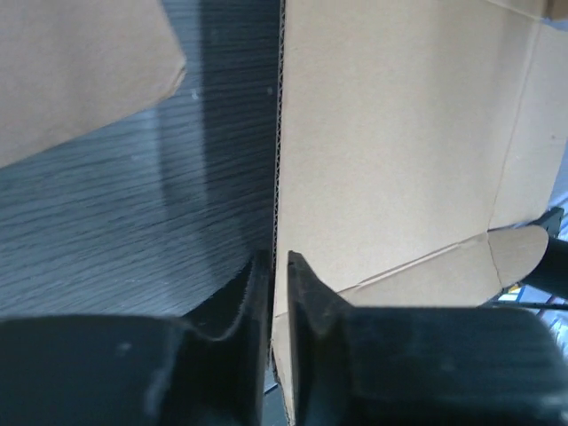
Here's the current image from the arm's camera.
<question>Say which is more distant from the camera: the surface at x=52, y=44 or the surface at x=401, y=226.</question>
<answer>The surface at x=401, y=226 is farther.</answer>
<question>Distance of the surface at x=493, y=76 from the lens?</question>
<answer>Depth: 25.5 cm.</answer>
<question>what depth is the surface at x=306, y=124 at</question>
<answer>Roughly 17.0 cm.</answer>
<question>The surface at x=279, y=134: more than 7 cm from the lens or not? True or false?</question>
<answer>True.</answer>
